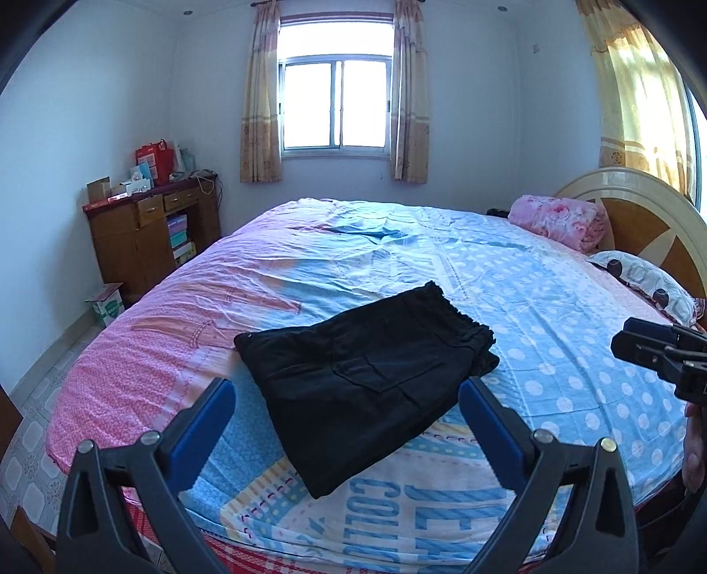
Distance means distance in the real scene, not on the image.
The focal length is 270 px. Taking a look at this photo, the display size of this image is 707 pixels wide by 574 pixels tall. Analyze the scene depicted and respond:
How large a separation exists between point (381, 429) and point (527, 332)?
1.177 feet

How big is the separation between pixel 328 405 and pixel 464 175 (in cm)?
243.6

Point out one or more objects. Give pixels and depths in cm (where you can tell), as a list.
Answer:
- black pants [367, 367]: 30.1 cm
- rolled pink floral blanket [559, 219]: 102.1 cm
- brown wooden cabinet [142, 239]: 130.4 cm
- curtained window [336, 104]
- pink-and-blue patterned bedsheet [530, 287]: 56.4 cm

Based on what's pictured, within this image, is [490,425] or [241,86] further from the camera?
[241,86]

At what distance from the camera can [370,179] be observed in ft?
7.099

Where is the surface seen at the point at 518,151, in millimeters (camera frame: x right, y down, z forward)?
(1617, -1406, 1855)

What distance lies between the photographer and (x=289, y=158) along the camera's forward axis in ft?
6.904

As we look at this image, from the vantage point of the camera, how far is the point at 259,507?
0.623 feet

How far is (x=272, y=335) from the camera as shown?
0.324 m

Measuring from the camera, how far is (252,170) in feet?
6.712

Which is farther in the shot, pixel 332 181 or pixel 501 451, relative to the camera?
pixel 332 181

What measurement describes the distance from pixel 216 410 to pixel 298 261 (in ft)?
1.720

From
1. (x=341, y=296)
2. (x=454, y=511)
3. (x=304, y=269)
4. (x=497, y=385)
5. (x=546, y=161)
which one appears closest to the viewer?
(x=454, y=511)

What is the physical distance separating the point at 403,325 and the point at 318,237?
0.507 metres

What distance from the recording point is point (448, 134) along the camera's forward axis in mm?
1898

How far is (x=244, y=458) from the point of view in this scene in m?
0.230

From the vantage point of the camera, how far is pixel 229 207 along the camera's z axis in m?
2.299

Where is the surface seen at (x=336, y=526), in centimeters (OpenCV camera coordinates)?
(-0.8, 20.0, 17.9)
